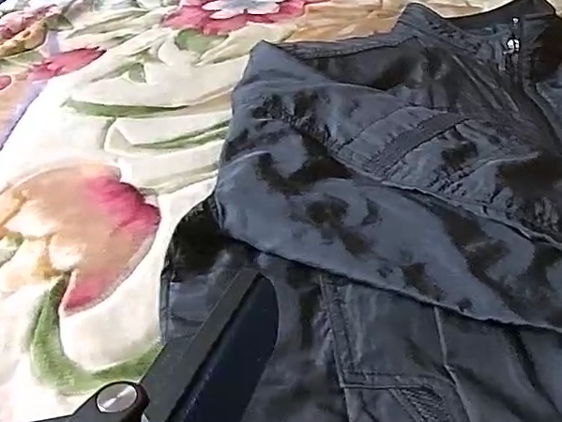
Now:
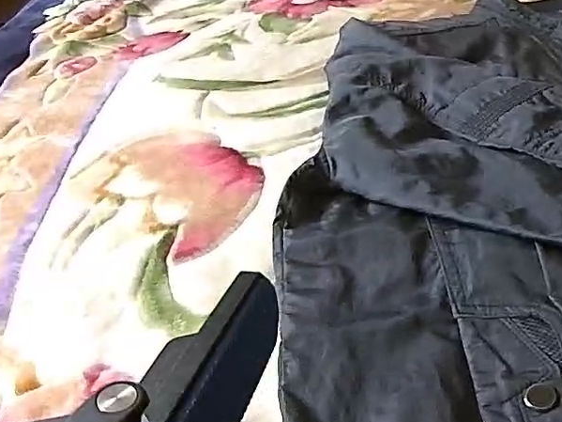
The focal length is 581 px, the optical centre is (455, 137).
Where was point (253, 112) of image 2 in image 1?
[156, 143]
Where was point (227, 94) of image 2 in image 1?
[133, 121]
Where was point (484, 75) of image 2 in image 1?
[396, 105]
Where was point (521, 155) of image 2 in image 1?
[426, 197]
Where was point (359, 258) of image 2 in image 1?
hidden
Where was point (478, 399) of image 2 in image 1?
out of view
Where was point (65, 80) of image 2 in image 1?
out of view
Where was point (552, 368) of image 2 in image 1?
out of view
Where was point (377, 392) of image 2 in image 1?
out of view
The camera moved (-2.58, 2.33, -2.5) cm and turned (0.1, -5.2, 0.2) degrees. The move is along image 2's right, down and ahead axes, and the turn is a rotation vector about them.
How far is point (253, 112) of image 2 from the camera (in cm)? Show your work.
In image 1: (156, 143)
Lens distortion: too large to triangulate
Depth by eye ≈ 40.8 cm
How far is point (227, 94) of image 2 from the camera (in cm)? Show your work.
In image 1: (133, 121)
Lens distortion: too large to triangulate
Depth by eye ≈ 43.0 cm
